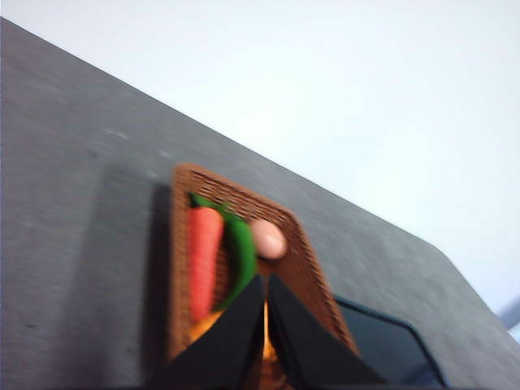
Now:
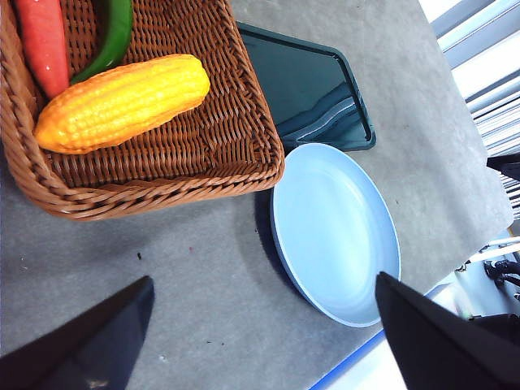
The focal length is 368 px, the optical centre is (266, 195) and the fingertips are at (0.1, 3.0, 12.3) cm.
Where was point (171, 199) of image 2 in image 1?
out of view
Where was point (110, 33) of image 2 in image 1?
[239, 284]
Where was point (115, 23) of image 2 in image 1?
[242, 278]
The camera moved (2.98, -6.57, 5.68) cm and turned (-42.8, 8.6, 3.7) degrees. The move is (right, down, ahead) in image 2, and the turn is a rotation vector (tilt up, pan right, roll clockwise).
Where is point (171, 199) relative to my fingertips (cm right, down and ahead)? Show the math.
Same point in image 1: out of view, so can't triangulate
Depth by eye ≈ 23.2 cm
Right of the camera = (x - centre x) * depth / focal length = (171 - 266) * 23.2 / 368 = -6.0 cm
Down from the camera = (y - centre y) * depth / focal length = (199 - 195) * 23.2 / 368 = 0.3 cm
From the fingertips = (right, down, depth) - fingertips = (-6.0, 0.3, 23.2) - (0.1, 3.0, 12.3) = (-6.1, -2.7, 10.9) cm
Between the fingers? no
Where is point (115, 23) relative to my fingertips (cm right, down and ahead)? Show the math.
Same point in image 1: (242, 278)
Lens distortion: small
Corrected for the turn = (242, 278) rotated by (42.8, -8.6, -3.7) degrees = (172, -16)
Parallax in x = 172 - 115 = 57 px
Pixels from centre = 172 - 266 = -94 px
Depth = (focal length * move right - pixels from centre * move ahead) / parallax = (368 * 2.98 - (-94) * 5.68) / 57 = (1096.64 - (-533.92)) / 57 = 1630.56 / 57 = 28.6 cm
Right of the camera ≈ -11.6 cm
Down from the camera ≈ -13.2 cm
From the fingertips = (right, down, depth) - fingertips = (-11.6, -13.2, 28.6) - (0.1, 3.0, 12.3) = (-11.7, -16.2, 16.3) cm
Between the fingers? no
